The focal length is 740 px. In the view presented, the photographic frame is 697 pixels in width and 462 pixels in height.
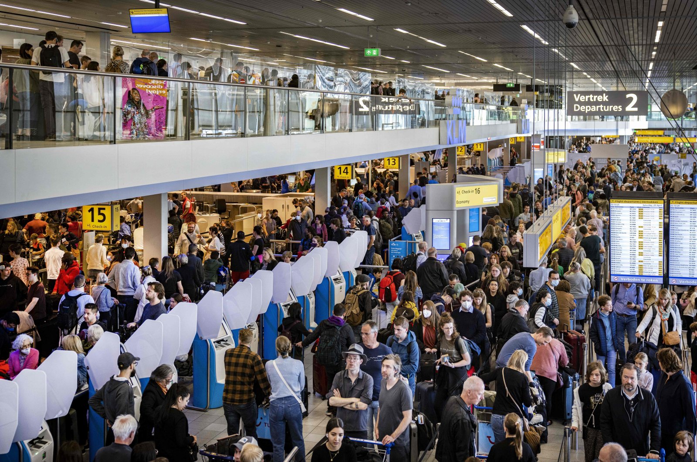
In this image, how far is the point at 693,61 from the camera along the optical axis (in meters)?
33.3

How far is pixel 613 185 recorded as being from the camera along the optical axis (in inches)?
1038

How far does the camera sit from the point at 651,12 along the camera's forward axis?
19000mm

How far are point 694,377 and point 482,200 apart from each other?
24.6 ft

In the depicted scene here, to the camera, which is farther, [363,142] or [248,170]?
[363,142]

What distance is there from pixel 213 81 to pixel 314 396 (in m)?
5.65

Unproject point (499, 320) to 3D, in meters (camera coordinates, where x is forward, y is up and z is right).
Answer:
(10.32, -1.24, 2.09)

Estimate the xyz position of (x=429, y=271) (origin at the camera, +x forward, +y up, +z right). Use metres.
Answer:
(11.88, -0.64, 1.30)

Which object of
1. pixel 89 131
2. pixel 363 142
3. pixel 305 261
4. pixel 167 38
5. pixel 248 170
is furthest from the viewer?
pixel 167 38

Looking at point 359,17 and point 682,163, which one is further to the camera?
point 682,163

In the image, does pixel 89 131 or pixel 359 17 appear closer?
pixel 89 131

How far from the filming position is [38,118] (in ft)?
27.7

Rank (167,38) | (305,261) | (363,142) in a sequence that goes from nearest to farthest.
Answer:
(305,261) < (363,142) < (167,38)

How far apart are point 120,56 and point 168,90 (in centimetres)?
87

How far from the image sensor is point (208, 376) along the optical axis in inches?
359

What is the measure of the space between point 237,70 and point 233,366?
927 cm

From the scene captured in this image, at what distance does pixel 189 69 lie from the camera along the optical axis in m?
13.5

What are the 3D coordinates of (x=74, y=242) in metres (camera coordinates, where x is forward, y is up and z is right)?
(15.58, -0.24, -5.74)

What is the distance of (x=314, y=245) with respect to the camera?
14109mm

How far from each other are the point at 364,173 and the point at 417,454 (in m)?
28.4

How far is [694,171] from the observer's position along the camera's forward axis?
2983cm

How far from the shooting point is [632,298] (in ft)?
32.2

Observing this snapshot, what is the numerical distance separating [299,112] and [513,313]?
26.4ft
